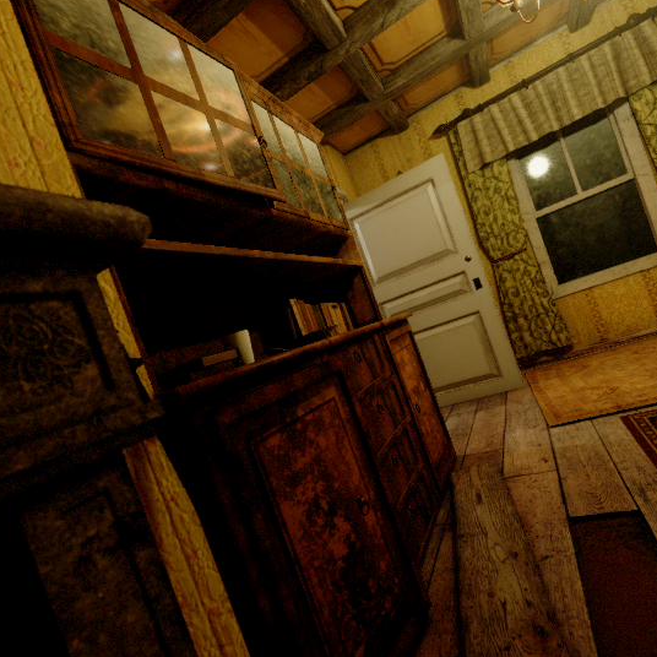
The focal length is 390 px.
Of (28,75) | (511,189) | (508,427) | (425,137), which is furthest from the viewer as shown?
(425,137)

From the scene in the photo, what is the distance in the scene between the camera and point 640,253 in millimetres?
3575

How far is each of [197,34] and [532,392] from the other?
3.32 meters

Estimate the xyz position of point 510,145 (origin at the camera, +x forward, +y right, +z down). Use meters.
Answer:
(3.69, 1.71, -1.71)

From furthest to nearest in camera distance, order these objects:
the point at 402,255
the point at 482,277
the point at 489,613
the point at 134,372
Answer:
the point at 402,255 > the point at 482,277 > the point at 489,613 > the point at 134,372

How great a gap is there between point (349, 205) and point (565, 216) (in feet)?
6.94

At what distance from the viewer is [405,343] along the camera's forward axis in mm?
2239

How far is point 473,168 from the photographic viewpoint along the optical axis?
3.88m

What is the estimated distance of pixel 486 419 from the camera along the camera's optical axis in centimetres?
288

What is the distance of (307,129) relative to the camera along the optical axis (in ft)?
7.78

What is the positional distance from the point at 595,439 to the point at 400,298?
2.02m

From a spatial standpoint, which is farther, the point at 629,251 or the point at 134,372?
the point at 629,251

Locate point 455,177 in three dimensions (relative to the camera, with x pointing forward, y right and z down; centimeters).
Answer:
(411, 133, -157)

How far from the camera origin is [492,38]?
3437 millimetres

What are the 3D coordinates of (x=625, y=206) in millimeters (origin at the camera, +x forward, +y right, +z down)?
(3588, 2758, -1123)

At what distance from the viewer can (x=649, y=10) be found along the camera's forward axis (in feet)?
10.5

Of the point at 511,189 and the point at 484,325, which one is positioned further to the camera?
the point at 511,189

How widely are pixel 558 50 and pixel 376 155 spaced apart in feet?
6.09

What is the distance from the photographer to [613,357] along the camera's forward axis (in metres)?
3.22

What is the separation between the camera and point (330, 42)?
269cm

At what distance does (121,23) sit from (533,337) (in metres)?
3.88

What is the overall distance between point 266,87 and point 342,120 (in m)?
0.89

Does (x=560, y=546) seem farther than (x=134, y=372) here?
Yes
